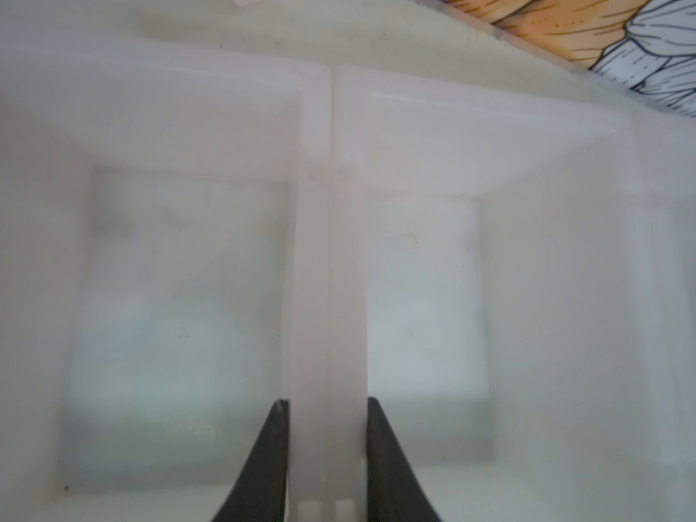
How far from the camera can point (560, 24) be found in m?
0.233

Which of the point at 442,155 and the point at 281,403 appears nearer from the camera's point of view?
the point at 281,403

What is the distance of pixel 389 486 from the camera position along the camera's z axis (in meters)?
0.064

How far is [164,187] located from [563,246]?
0.637 ft

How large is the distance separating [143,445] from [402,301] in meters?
0.145

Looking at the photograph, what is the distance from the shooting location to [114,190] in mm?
139

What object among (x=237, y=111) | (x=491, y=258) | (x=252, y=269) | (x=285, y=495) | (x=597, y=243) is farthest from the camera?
(x=491, y=258)

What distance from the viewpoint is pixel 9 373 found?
98mm

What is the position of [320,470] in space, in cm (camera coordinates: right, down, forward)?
(-0.8, 5.1, 7.8)

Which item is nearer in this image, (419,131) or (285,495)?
(285,495)

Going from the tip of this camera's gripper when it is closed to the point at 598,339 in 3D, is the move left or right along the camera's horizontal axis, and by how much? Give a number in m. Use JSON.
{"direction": "right", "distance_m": 0.106}

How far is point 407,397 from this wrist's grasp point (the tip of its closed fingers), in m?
0.087

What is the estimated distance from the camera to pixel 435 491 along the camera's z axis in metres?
0.162

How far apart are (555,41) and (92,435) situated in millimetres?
389

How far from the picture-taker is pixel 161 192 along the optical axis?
0.146 meters

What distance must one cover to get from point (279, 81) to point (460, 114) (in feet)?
0.210

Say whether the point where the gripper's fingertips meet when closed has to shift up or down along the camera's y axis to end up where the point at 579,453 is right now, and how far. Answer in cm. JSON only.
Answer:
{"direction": "down", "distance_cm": 2.6}

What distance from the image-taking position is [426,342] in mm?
176

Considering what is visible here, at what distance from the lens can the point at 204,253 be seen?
0.149 metres

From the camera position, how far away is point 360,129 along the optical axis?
0.305ft

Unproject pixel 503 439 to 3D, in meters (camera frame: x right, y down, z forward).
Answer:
(0.084, 0.091, 0.170)

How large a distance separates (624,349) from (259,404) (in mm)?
154

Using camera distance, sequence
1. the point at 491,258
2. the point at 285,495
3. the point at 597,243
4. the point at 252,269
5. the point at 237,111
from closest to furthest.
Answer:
1. the point at 285,495
2. the point at 237,111
3. the point at 597,243
4. the point at 252,269
5. the point at 491,258

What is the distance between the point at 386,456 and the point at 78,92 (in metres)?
0.135

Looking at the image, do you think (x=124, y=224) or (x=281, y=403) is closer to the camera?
(x=281, y=403)

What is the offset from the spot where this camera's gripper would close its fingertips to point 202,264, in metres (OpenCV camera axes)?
(-0.068, -0.046, 0.052)

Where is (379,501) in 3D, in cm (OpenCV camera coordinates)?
(0.7, 5.0, 6.8)
